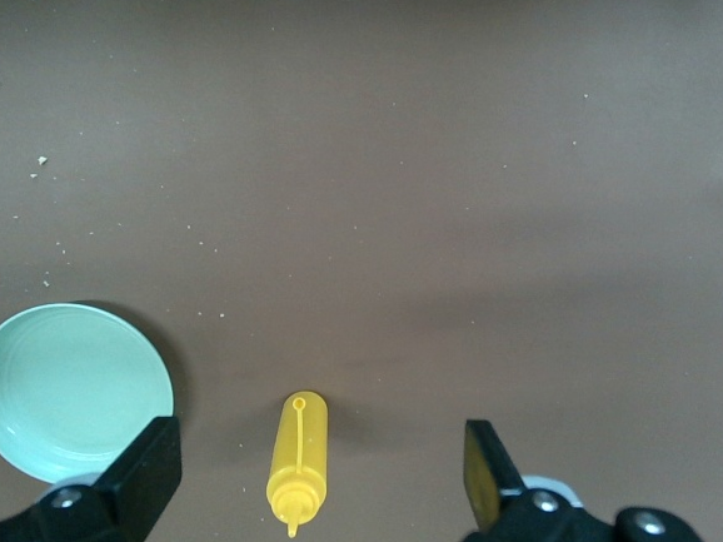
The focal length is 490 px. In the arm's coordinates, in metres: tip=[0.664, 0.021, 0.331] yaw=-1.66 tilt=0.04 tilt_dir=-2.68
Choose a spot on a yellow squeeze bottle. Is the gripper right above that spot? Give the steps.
Yellow squeeze bottle: pixel (299, 458)
Where the gripper would land: (339, 265)
Gap right in the image ≈ -0.035 m
Gap up in the image ≈ -0.139 m
Image right, in the arm's axes = (cos(yaw), sin(yaw)) = (cos(-1.66), sin(-1.66)) = (-0.089, -0.996)
Image up, in the arm's axes = (-sin(yaw), cos(yaw)) = (0.996, -0.089)
Move = gap right × image right + gap up × image up = -0.035 × (-0.089, -0.996) + (-0.139) × (0.996, -0.089) = (-0.135, 0.047) m
Target = tip + move = (0.664, 0.021) + (-0.135, 0.047) = (0.529, 0.068) m
Distance to move = √((-0.135)² + 0.047²) = 0.143 m
Lined up (within 0.02 m)? 0.143 ≥ 0.02, so no
